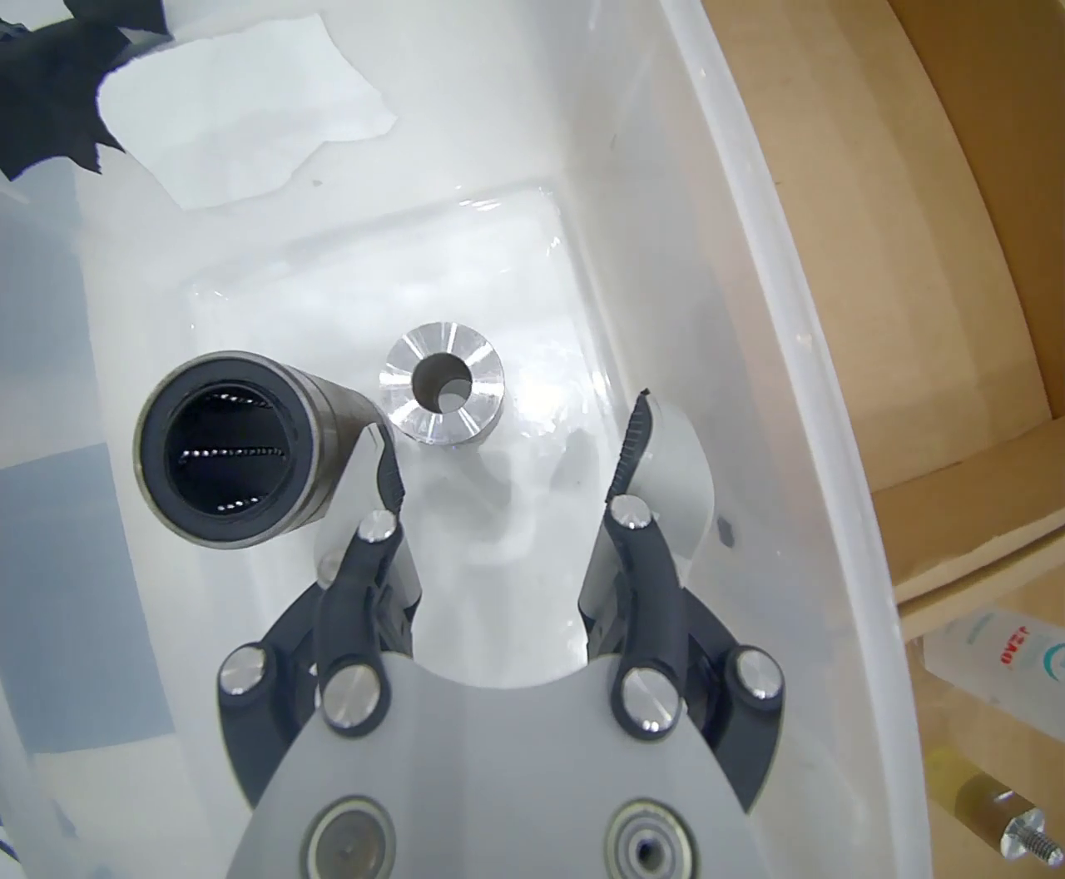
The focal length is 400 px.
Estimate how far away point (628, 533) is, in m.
0.08
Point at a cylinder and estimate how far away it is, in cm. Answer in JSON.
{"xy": [242, 444], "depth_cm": 12.6}
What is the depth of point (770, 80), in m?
0.18
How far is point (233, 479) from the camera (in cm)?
11.8
